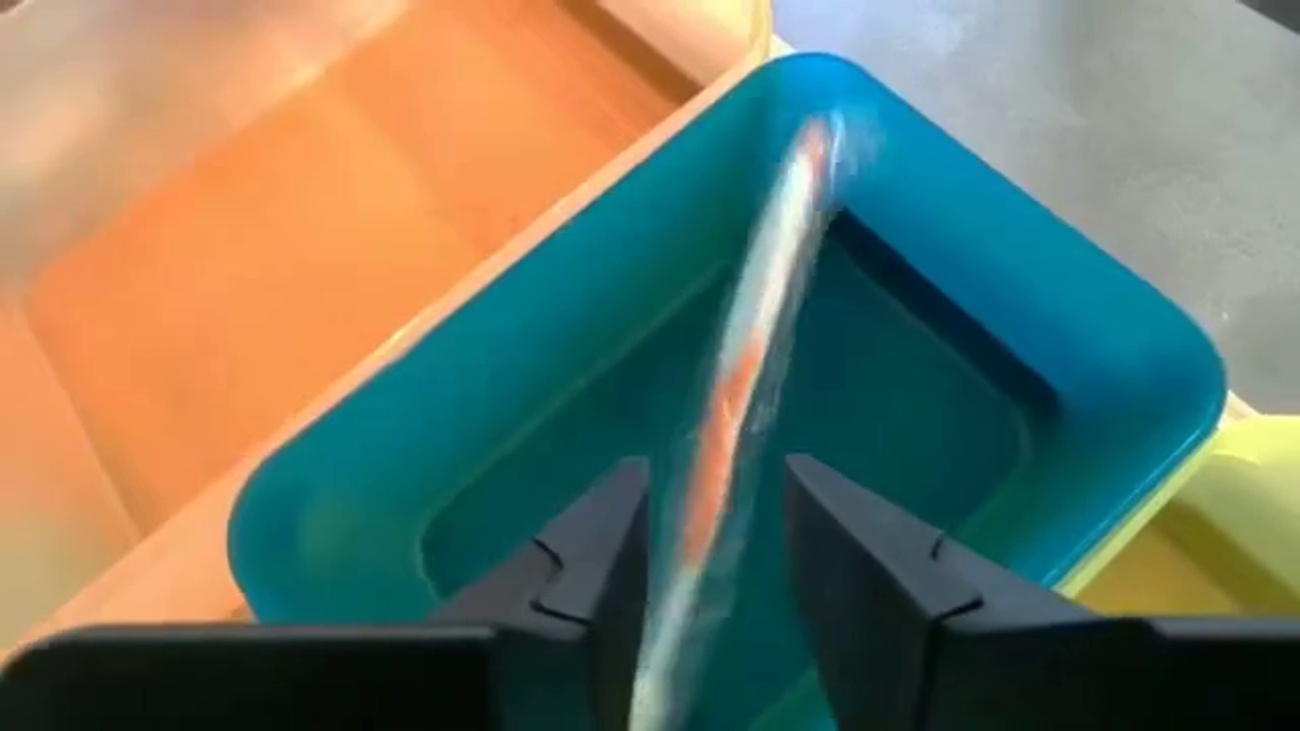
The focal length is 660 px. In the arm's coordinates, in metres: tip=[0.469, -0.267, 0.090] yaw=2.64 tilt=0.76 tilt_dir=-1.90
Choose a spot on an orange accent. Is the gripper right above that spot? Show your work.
Orange accent: at (718, 447)
Where the gripper would land: (751, 544)
Gap right in the picture ≈ -0.006 m
Gap up in the picture ≈ 0.021 m
Picture right, in the arm's axes = (cos(yaw), sin(yaw)) = (cos(2.64), sin(2.64)) = (-0.877, 0.481)
Picture up, in the arm's axes = (-sin(yaw), cos(yaw)) = (-0.481, -0.877)
Move = gap right * picture right + gap up * picture up = -0.006 * (-0.877, 0.481) + 0.021 * (-0.481, -0.877) = (-0.005, -0.021) m
Target = tip + move = (0.469, -0.267) + (-0.005, -0.021) = (0.464, -0.288) m
Distance to move = sqrt((-0.005)^2 + (-0.021)^2) = 0.022 m
Lined up (within 0.02 m)? 0.022 >= 0.02, so no
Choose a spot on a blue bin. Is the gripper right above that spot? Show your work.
Blue bin: at (1057, 348)
Where the gripper would land: (751, 544)
Gap right in the picture ≈ 0.082 m
Gap up in the picture ≈ 0.045 m
Picture right, in the arm's axes = (cos(yaw), sin(yaw)) = (cos(2.64), sin(2.64)) = (-0.877, 0.481)
Picture up, in the arm's axes = (-sin(yaw), cos(yaw)) = (-0.481, -0.877)
Move = gap right * picture right + gap up * picture up = 0.082 * (-0.877, 0.481) + 0.045 * (-0.481, -0.877) = (-0.094, 0.000) m
Target = tip + move = (0.469, -0.267) + (-0.094, 0.000) = (0.375, -0.267) m
Distance to move = sqrt((-0.094)^2 + 0.000^2) = 0.094 m
Lined up (within 0.02 m)? 0.094 >= 0.02, so no
